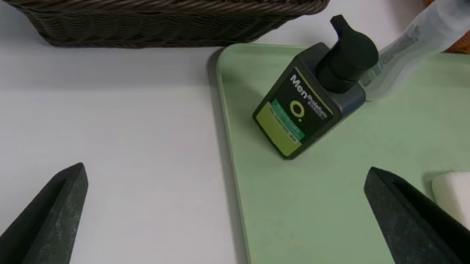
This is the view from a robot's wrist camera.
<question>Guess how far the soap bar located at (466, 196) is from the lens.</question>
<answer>about 15.2 in</answer>
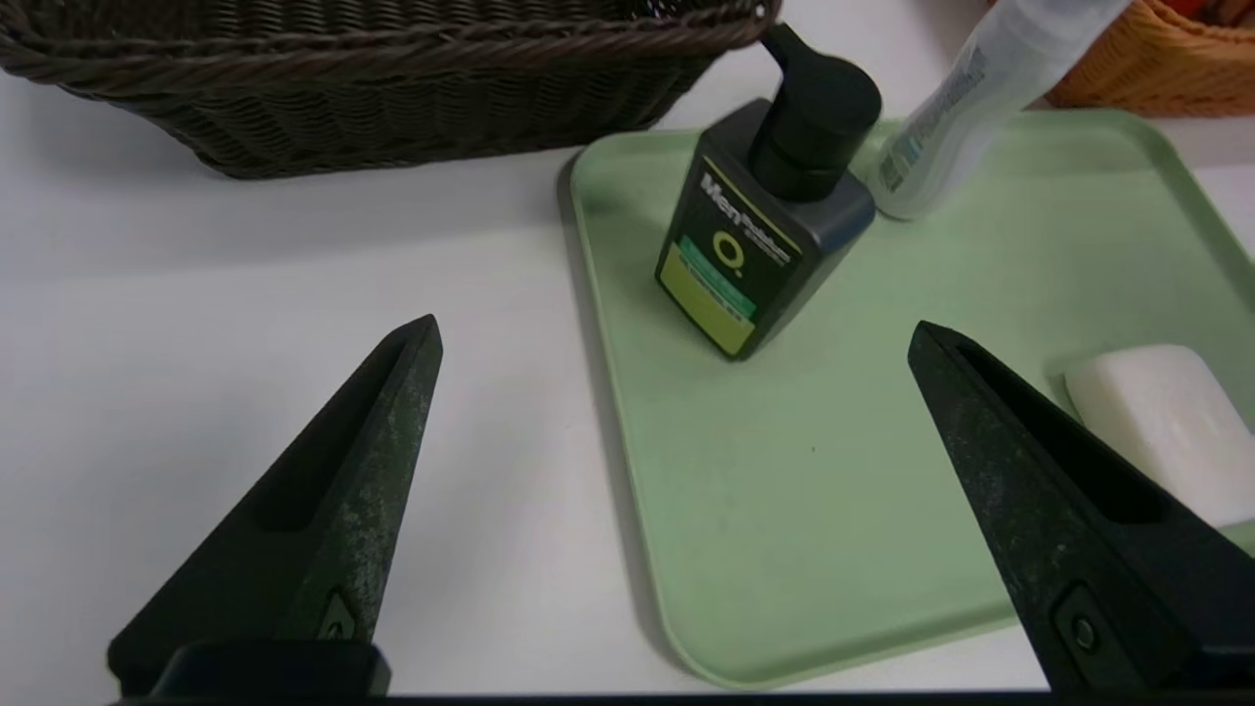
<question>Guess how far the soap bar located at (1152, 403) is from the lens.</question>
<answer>about 11.4 in</answer>
